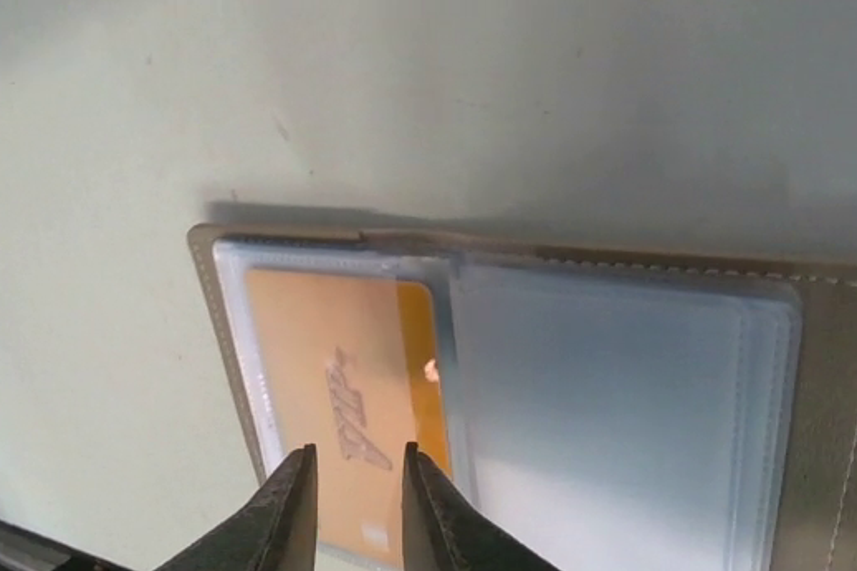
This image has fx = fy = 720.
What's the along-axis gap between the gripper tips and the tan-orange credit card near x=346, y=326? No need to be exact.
4 centimetres.
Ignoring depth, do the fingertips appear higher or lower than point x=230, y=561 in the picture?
Higher.
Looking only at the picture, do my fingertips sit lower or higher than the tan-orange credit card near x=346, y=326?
Lower.
